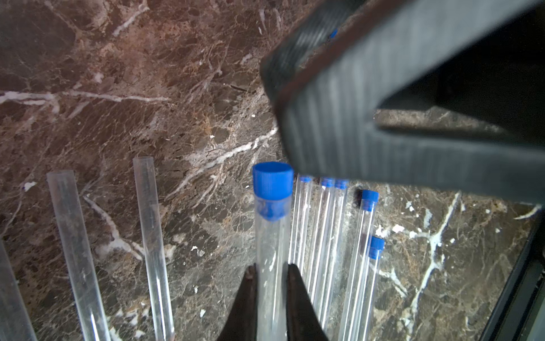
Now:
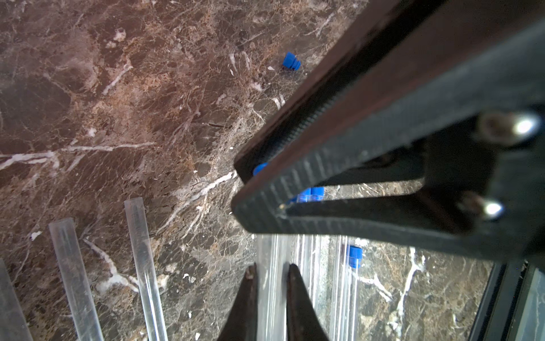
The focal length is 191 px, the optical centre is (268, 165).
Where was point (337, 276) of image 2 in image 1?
[354, 265]
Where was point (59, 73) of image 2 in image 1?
[63, 4]
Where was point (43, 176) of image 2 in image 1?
[40, 120]
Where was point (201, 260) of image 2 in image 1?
[212, 233]
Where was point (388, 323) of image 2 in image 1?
[401, 319]
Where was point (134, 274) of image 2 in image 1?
[139, 241]
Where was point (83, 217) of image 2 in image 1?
[85, 172]
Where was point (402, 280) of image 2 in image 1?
[419, 277]
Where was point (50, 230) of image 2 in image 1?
[48, 181]
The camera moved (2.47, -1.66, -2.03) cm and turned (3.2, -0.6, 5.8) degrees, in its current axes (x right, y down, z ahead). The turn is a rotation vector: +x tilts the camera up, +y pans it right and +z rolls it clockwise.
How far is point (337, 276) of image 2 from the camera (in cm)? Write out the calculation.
Same point in image 1: (354, 265)
Lens distortion: small, but non-square pixels can throw off triangulation
Depth by eye ≈ 21.5 cm
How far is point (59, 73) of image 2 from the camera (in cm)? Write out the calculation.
Same point in image 1: (63, 4)
Lens distortion: small, but non-square pixels can throw off triangulation
Depth by eye ≈ 20.1 cm
